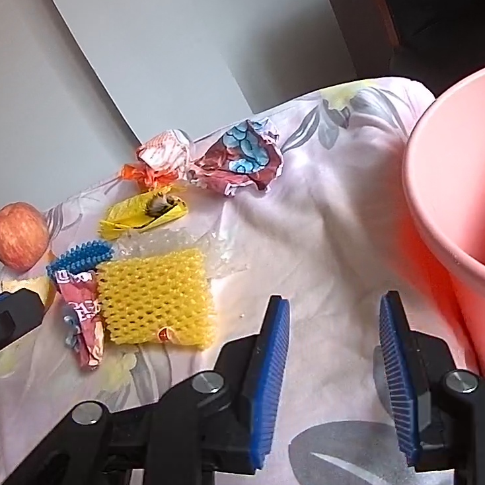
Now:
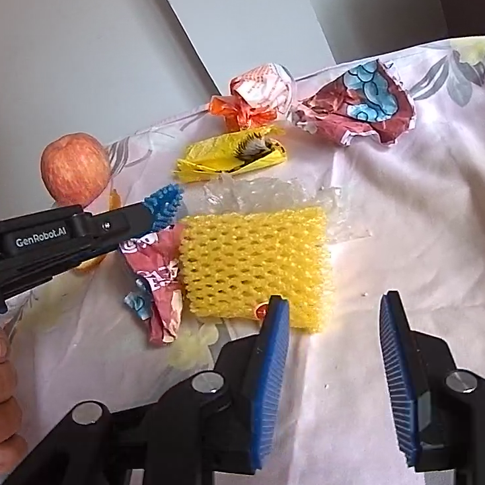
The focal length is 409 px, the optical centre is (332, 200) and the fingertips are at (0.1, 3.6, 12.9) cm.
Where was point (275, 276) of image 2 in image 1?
[169, 305]
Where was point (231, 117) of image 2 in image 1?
[140, 180]
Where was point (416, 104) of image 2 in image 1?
[287, 153]
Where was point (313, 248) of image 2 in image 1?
[194, 280]
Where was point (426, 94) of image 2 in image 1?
[300, 142]
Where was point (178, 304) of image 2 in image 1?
[100, 333]
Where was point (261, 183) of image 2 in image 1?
[158, 233]
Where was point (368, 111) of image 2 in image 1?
[246, 164]
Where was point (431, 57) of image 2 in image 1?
[304, 108]
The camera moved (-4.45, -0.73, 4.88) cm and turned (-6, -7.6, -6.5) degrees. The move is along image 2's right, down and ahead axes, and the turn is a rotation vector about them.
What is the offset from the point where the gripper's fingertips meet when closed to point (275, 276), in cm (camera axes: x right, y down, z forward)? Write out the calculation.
In image 1: (169, 305)
Lens distortion: too large to triangulate
Depth by eye ≈ 19.2 cm
Right of the camera = (x − centre x) × depth ÷ focal length = (275 − 332) × 19.2 ÷ 409 = -2.7 cm
Down from the camera = (y − centre y) × depth ÷ focal length = (276 − 200) × 19.2 ÷ 409 = 3.6 cm
From the fingertips = (right, down, depth) − fingertips = (-2.7, 3.6, 19.2) − (0.1, 3.6, 12.9) = (-2.8, 0.0, 6.3) cm
If I closed now, would that point be between the fingertips? no
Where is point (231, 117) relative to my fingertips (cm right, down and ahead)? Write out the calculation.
In image 1: (140, 180)
Lens distortion: too large to triangulate
Depth by eye ≈ 32.3 cm
Right of the camera ≈ -8.3 cm
Down from the camera ≈ -6.9 cm
From the fingertips = (right, down, depth) − fingertips = (-8.3, -6.9, 32.3) − (0.1, 3.6, 12.9) = (-8.4, -10.5, 19.4) cm
If I closed now, would that point be between the fingertips? no
